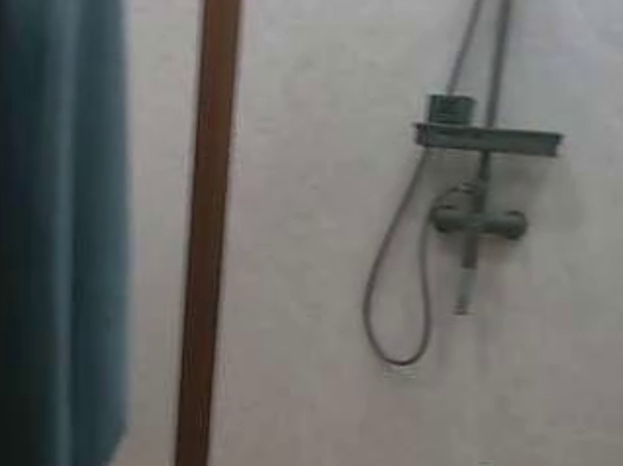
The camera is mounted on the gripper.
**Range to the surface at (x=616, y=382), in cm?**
156.5 cm.

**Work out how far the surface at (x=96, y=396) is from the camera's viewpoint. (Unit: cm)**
49.2 cm.

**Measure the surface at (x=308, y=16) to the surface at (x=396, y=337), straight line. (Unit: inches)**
28.3 in.

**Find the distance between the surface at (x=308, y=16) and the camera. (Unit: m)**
1.712 m.

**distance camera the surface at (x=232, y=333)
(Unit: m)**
1.776 m.

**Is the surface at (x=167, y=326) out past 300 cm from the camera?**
Nope.

